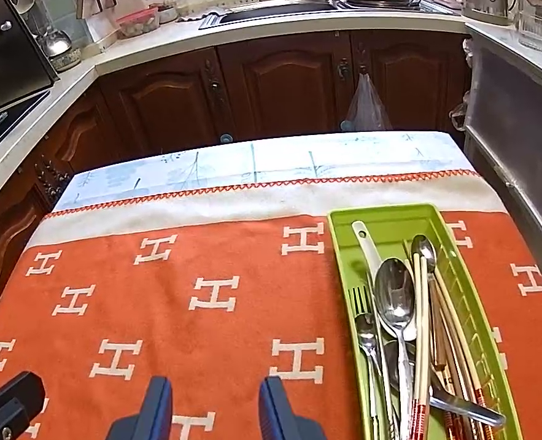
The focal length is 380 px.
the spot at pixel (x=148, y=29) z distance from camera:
46.0 in
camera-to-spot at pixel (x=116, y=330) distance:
13.7 in
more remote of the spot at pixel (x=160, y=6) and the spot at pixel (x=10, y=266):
the spot at pixel (x=160, y=6)
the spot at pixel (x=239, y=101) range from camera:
41.5 in
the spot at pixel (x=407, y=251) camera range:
14.8 in
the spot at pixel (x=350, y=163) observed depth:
20.9 in
